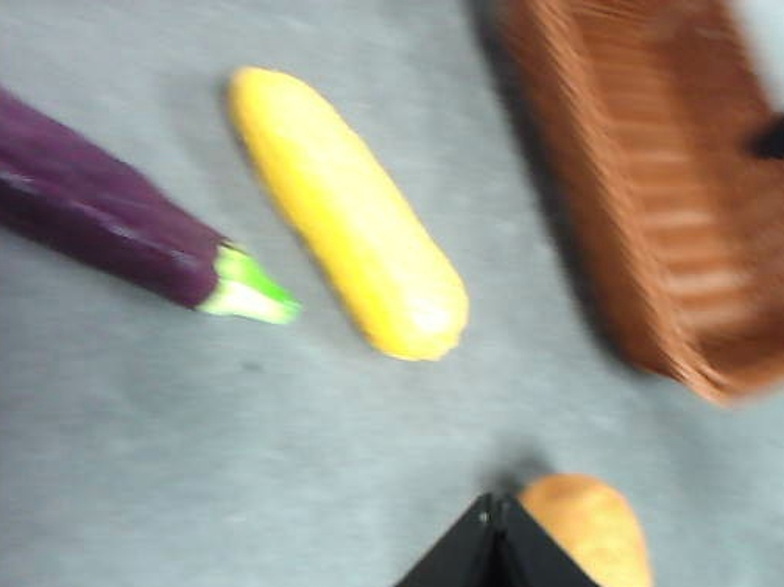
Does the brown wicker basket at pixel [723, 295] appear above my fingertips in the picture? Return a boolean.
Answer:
true
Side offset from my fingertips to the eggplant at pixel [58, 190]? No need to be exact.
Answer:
left: 5 in
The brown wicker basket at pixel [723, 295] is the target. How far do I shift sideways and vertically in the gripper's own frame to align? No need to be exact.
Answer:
right: 6 in; down: 2 in
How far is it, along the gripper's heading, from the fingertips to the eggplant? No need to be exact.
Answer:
5 in
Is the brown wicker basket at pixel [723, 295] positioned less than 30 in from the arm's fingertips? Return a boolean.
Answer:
true
